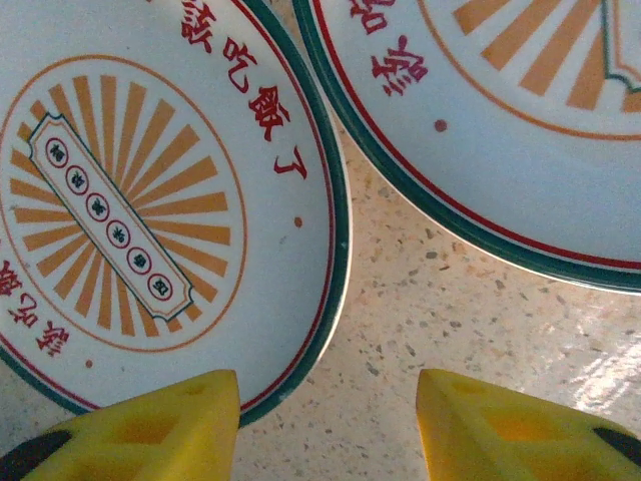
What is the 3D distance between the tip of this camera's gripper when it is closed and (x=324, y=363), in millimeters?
53

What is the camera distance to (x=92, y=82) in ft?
0.460

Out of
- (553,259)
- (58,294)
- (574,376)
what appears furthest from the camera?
(58,294)

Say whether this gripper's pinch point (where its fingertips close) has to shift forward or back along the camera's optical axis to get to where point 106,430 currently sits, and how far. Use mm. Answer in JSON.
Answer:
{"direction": "back", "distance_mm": 27}

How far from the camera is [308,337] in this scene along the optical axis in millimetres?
136

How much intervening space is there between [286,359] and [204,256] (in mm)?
49

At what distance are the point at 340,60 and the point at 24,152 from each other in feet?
0.456

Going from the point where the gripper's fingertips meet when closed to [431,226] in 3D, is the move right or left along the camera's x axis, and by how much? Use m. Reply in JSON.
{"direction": "right", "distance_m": 0.032}

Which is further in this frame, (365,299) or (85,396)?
(85,396)

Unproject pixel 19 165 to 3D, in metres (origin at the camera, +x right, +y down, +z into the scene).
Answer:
(-0.126, -0.033, 0.161)

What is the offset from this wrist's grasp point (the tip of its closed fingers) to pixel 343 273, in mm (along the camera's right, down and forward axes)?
(5, -26, 32)

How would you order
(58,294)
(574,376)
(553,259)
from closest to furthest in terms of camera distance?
(553,259) < (574,376) < (58,294)

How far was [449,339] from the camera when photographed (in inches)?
5.06

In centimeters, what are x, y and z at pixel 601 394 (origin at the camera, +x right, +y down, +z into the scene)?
(8.6, 4.6, 11.9)

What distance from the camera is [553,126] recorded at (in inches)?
4.01

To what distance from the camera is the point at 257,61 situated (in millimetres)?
121

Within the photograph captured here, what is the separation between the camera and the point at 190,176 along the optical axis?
0.457 feet

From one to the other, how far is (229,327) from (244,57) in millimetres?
95

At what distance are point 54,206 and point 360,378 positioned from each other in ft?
0.466

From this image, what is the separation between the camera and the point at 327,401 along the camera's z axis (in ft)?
0.490

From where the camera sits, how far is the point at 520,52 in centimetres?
10.0

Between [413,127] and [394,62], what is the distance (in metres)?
0.018

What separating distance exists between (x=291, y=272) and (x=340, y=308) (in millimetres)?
21

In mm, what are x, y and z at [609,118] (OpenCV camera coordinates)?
(73, -32, 99)

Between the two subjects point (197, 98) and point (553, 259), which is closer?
point (553, 259)

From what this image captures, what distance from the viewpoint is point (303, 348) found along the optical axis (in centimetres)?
13.7

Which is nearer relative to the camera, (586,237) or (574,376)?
(586,237)
